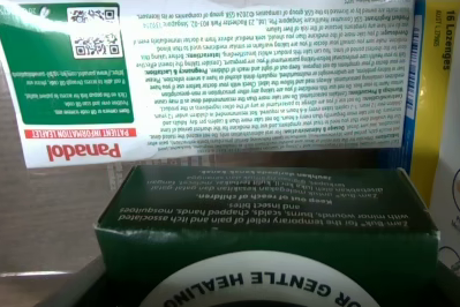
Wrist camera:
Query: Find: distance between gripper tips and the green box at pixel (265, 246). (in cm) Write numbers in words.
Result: Three centimetres
